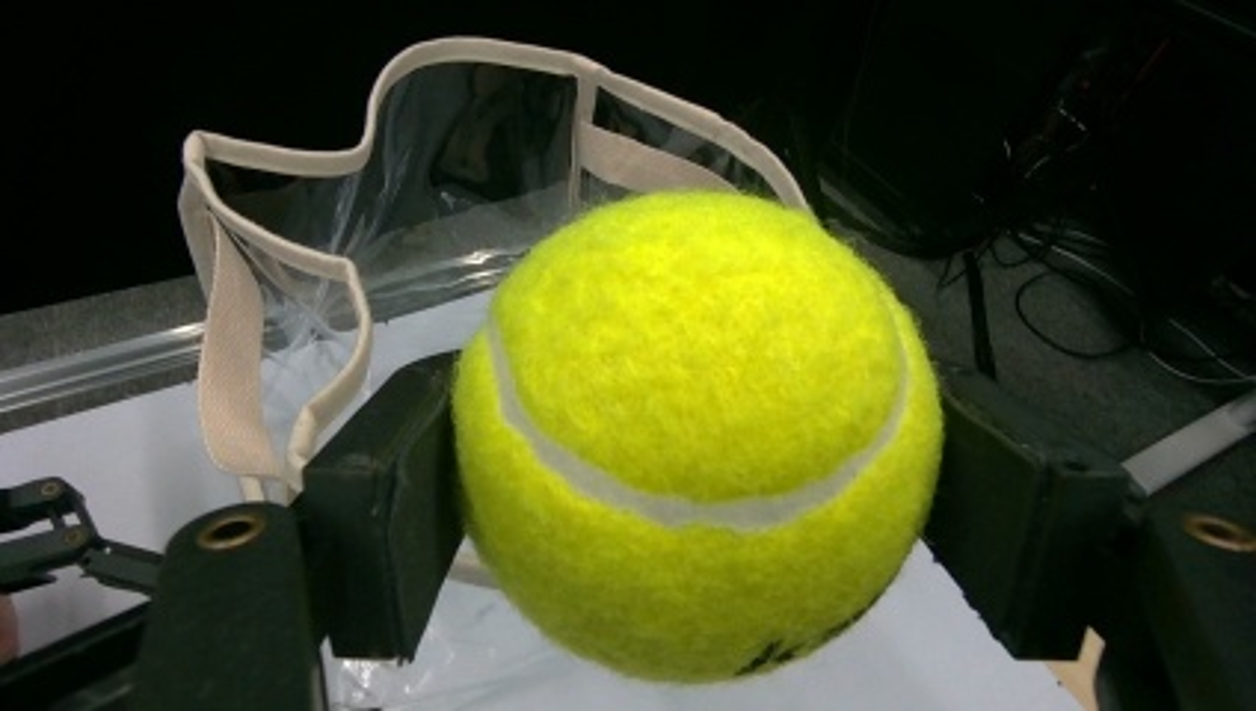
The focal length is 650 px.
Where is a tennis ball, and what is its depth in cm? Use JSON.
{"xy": [700, 416], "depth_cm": 6.6}
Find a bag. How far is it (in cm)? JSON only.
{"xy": [348, 238], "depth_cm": 31.6}
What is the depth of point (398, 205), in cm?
35.2
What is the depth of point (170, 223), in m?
1.087
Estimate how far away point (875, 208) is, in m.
1.674
